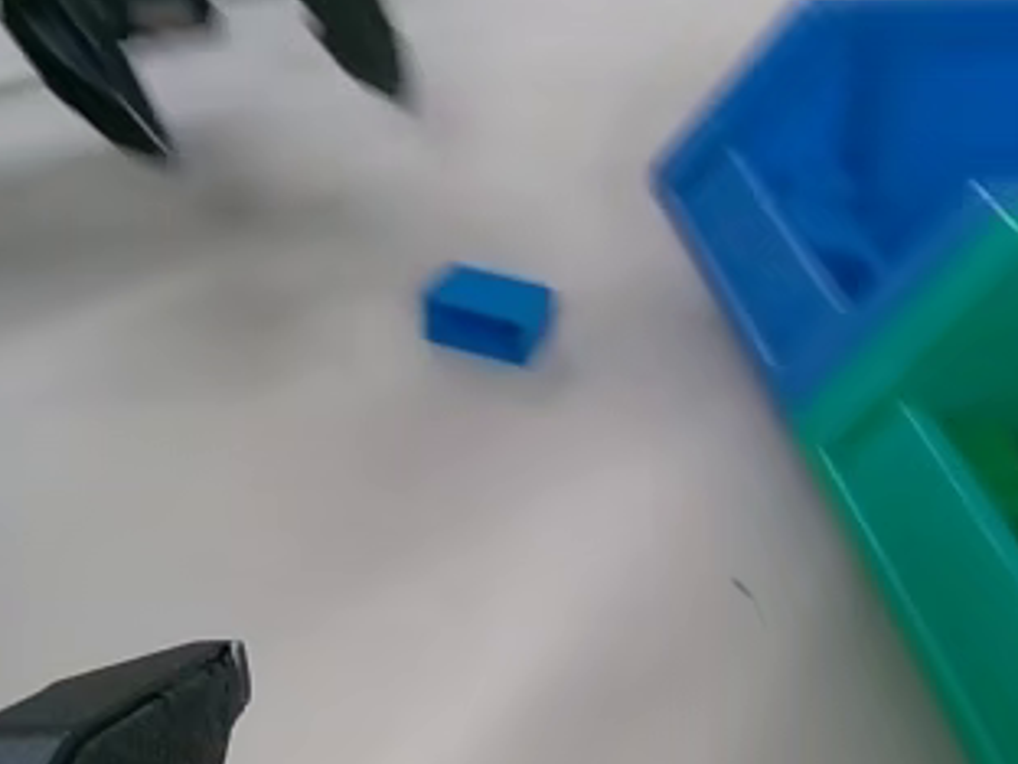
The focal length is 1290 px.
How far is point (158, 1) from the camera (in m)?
0.366
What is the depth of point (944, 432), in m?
0.276
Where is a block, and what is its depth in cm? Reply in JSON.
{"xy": [494, 315], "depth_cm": 33.4}
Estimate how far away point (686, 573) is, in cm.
28.9
